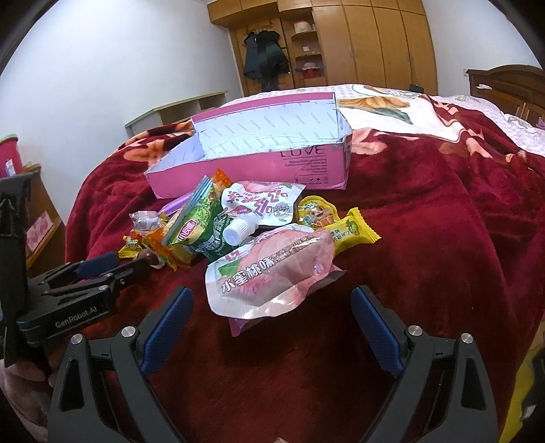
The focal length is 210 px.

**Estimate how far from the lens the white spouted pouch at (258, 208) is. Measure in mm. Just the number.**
172

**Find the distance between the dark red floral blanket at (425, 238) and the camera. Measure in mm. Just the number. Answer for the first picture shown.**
121

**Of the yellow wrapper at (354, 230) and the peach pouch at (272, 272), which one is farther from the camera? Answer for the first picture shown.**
yellow wrapper

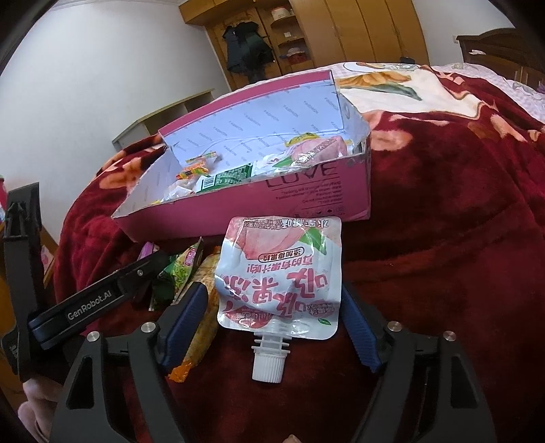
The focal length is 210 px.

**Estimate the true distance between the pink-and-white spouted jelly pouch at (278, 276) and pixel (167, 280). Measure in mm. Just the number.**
106

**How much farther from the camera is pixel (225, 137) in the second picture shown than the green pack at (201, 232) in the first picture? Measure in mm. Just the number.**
139

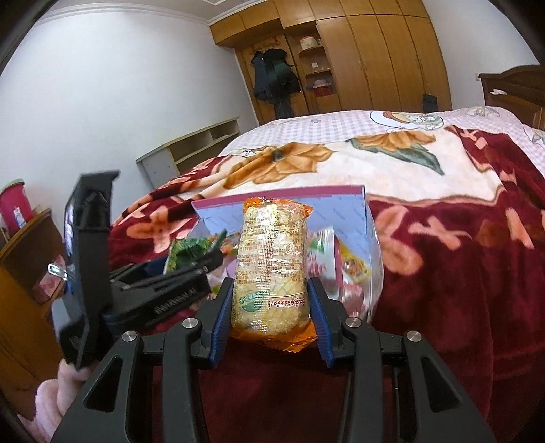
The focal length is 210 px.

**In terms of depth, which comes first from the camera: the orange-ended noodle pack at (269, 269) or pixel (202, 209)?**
orange-ended noodle pack at (269, 269)

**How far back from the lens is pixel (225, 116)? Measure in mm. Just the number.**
2450

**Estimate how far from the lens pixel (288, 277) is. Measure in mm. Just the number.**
106

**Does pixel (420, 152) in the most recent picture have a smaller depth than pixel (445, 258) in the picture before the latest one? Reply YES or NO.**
NO

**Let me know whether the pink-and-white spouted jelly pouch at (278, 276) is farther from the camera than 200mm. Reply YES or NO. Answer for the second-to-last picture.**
NO

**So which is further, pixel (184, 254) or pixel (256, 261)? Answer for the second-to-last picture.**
pixel (184, 254)

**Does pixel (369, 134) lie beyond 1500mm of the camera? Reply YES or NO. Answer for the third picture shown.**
NO

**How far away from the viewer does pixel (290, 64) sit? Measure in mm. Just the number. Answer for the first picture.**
2525

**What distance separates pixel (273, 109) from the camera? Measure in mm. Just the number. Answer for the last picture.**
3079

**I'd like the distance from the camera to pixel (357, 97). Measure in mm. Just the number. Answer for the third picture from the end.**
695

